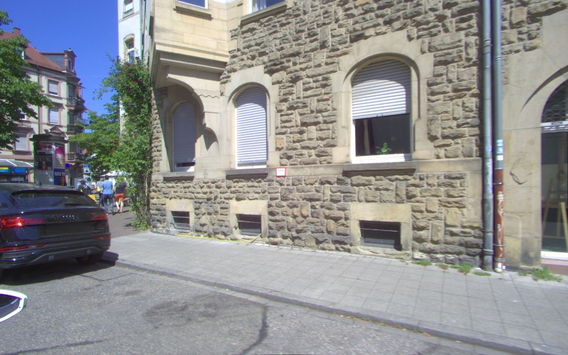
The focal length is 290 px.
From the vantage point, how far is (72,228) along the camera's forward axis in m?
5.14

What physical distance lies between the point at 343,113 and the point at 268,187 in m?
2.36

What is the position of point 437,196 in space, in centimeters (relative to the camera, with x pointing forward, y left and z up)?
(519, -273, -24)

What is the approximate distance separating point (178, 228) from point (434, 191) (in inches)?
272

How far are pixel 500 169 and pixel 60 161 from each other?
19.5 meters

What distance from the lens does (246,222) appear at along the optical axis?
7424mm

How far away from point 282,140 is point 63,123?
44.2 meters

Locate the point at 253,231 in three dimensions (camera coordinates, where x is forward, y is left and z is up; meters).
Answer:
(7.37, 0.79, -1.19)

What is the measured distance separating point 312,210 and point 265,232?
1360mm

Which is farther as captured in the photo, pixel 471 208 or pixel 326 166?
pixel 326 166

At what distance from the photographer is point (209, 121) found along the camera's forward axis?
25.1 feet

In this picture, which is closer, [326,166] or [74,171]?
[326,166]

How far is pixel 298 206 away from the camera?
6559mm

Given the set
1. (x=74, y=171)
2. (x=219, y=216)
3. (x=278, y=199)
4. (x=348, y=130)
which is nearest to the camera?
(x=348, y=130)

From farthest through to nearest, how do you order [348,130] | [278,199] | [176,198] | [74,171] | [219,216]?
[74,171]
[176,198]
[219,216]
[278,199]
[348,130]

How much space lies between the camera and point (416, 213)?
5.35 m

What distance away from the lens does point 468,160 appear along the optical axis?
16.3ft

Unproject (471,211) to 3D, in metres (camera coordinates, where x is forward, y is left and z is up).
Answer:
(4.94, -3.19, -0.47)

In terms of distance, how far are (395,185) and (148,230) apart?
7609 millimetres

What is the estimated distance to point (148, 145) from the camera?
363 inches

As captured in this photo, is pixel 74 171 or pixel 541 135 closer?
pixel 541 135

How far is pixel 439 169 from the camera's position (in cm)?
516

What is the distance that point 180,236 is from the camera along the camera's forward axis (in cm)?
812
